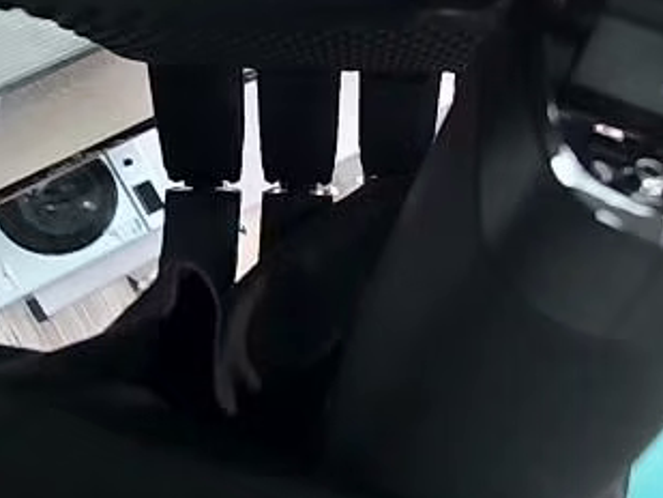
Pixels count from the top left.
At what distance from the camera does the spot at column 127, row 24 appear?
7.5 centimetres.
The spot at column 490, row 123 further away than the spot at column 56, row 396? (Y/N)
N.
Length of the straight line joining the spot at column 56, row 396 and the spot at column 271, row 271?
3.2 centimetres.
How far away from the viewer does the spot at column 271, row 271 sit?
9.7 centimetres.
Report the depth value at the spot at column 131, row 496.
7.3 centimetres.
Quick sanity check: the spot at column 140, row 16 more than 3 centimetres out from the camera? (Y/N)
Y.
Compute the depth of the spot at column 458, row 140 in camera coordinates.
6.6 centimetres.
